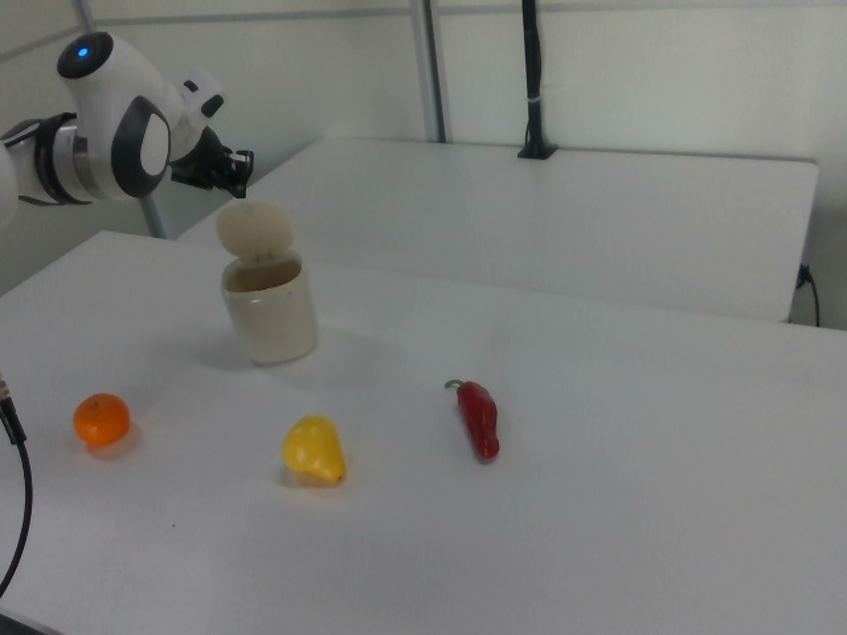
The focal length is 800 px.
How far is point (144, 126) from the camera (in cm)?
89.9
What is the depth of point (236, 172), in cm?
116.0
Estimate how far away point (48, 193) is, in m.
0.923
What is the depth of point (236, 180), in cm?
116.2
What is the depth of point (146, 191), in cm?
93.0
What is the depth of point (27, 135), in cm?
90.7
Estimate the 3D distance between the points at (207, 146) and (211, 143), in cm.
1.1
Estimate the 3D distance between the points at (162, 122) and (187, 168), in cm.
13.6
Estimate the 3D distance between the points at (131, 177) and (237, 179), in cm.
26.1
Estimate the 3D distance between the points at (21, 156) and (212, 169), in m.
0.264
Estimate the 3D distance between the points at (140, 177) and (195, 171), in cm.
17.1
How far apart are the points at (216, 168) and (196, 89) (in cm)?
12.6
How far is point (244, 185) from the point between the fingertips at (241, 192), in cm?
2.2
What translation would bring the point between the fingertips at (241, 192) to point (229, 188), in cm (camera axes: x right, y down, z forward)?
-1.1, -0.1, -3.1
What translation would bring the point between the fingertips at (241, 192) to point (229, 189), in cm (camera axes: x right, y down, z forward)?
-1.0, 0.1, -3.1
